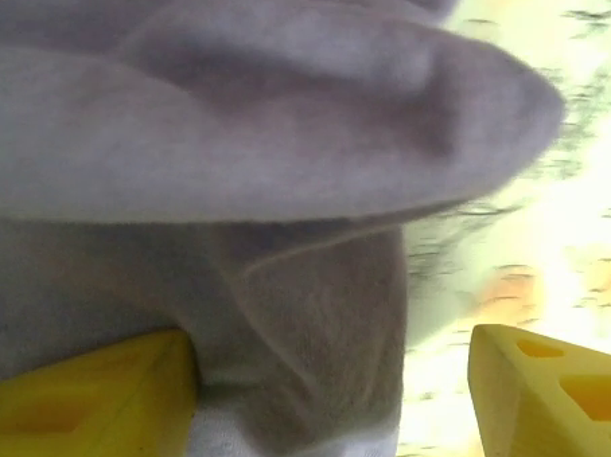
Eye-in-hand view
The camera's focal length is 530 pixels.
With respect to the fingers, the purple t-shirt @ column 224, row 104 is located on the left.
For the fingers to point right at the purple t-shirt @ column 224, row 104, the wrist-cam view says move up.
